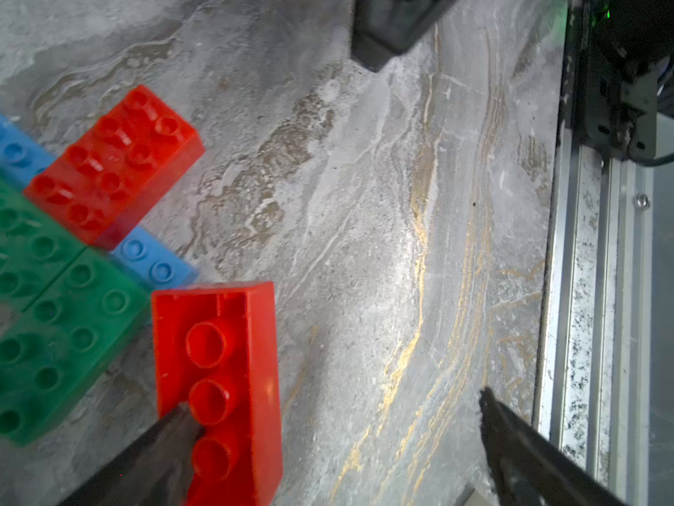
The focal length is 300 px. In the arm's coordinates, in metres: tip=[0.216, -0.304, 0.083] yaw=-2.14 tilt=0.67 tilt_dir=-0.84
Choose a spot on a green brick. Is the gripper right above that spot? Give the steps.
Green brick: at (13, 235)
Where the gripper would land: (315, 371)
Offset right in the picture ~ -0.122 m
Offset up in the picture ~ 0.059 m
Picture right, in the arm's axes = (cos(yaw), sin(yaw)) = (cos(-2.14), sin(-2.14)) = (-0.539, -0.842)
Picture up, in the arm's axes = (-sin(yaw), cos(yaw)) = (0.842, -0.539)
Move = offset right * picture right + offset up * picture up = -0.122 * (-0.539, -0.842) + 0.059 * (0.842, -0.539) = (0.115, 0.071) m
Target = tip + move = (0.216, -0.304) + (0.115, 0.071) = (0.331, -0.233) m
Distance to move = sqrt(0.115**2 + 0.071**2) = 0.135 m
Lined up (within 0.02 m)? 0.135 >= 0.02, so no
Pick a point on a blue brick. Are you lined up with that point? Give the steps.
Blue brick: at (140, 253)
Where the gripper would land: (315, 371)
Offset right in the picture ~ -0.085 m
Offset up in the picture ~ 0.056 m
Picture right, in the arm's axes = (cos(yaw), sin(yaw)) = (cos(-2.14), sin(-2.14)) = (-0.539, -0.842)
Picture up, in the arm's axes = (-sin(yaw), cos(yaw)) = (0.842, -0.539)
Move = offset right * picture right + offset up * picture up = -0.085 * (-0.539, -0.842) + 0.056 * (0.842, -0.539) = (0.093, 0.041) m
Target = tip + move = (0.216, -0.304) + (0.093, 0.041) = (0.309, -0.263) m
Distance to move = sqrt(0.093**2 + 0.041**2) = 0.102 m
Lined up (within 0.02 m)? 0.102 >= 0.02, so no
